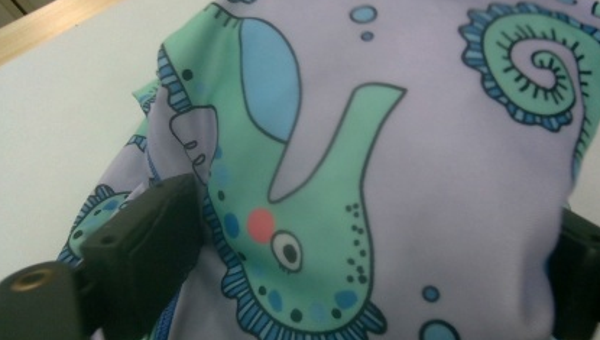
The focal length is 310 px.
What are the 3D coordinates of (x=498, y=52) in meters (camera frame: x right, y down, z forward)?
(0.038, -0.023, 0.060)

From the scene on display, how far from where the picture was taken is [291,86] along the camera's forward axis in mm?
64

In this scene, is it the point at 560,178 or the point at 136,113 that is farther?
the point at 136,113

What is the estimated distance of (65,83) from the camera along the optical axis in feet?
0.651

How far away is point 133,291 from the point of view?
6.4 centimetres

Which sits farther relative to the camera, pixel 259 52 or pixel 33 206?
pixel 33 206

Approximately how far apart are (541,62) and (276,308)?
7.1 centimetres

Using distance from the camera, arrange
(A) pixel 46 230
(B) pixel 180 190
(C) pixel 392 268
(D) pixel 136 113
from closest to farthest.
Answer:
(C) pixel 392 268 → (B) pixel 180 190 → (A) pixel 46 230 → (D) pixel 136 113

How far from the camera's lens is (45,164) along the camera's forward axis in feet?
0.546

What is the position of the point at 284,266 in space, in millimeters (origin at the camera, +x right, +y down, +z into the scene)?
(-3, 19, 62)

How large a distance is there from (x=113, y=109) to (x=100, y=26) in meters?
0.088

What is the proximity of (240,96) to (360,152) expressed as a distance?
0.031 meters

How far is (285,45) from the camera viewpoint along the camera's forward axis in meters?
0.066

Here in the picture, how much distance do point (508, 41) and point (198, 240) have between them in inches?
3.41

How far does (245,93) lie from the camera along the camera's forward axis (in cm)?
6.9

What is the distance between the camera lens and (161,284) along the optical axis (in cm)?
7.3

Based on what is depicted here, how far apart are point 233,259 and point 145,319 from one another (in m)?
0.022

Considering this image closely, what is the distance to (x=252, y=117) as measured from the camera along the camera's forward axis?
0.067m

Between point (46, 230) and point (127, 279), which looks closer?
point (127, 279)

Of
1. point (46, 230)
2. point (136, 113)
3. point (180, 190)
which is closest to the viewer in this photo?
point (180, 190)

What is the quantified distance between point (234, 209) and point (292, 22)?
0.142ft

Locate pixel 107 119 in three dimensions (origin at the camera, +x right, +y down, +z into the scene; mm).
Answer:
(-110, -29, 179)

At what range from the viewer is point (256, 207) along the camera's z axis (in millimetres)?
67
